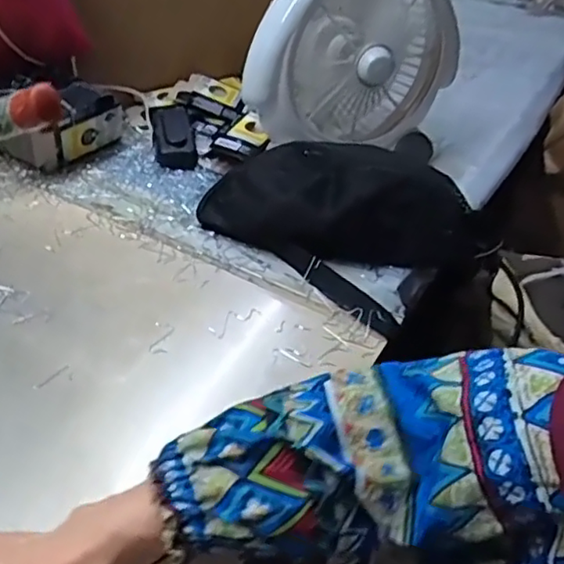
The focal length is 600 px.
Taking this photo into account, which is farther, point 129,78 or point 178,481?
point 129,78

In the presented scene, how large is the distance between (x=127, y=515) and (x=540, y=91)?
90.4 cm

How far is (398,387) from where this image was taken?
1.137ft

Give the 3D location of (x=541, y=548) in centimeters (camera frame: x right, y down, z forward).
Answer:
(12.9, 13.4, 31.2)

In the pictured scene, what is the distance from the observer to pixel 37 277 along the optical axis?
1.792 feet

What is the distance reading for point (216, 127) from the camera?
0.79 m

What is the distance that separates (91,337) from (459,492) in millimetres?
324

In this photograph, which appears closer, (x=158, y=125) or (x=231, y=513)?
(x=231, y=513)

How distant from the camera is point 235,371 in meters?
0.49

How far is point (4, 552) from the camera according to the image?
319 millimetres

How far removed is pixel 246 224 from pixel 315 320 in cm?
12.1

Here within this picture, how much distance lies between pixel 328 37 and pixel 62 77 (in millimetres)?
310

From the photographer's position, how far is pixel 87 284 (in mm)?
552

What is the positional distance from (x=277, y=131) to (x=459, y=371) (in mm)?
434

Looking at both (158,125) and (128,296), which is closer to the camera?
(128,296)

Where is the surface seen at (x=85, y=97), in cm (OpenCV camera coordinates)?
(-22.4, -20.9, 67.5)

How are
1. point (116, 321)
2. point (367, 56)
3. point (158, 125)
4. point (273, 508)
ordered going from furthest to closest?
point (158, 125), point (367, 56), point (116, 321), point (273, 508)

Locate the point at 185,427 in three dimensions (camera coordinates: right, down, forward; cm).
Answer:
(-7.5, 11.2, 45.0)

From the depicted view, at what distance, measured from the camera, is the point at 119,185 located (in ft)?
2.24

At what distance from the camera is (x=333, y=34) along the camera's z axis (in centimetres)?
68.4

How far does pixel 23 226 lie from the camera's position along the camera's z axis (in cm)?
60.8

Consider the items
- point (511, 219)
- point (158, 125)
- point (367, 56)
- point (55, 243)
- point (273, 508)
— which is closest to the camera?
point (273, 508)

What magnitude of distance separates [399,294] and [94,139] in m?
0.40
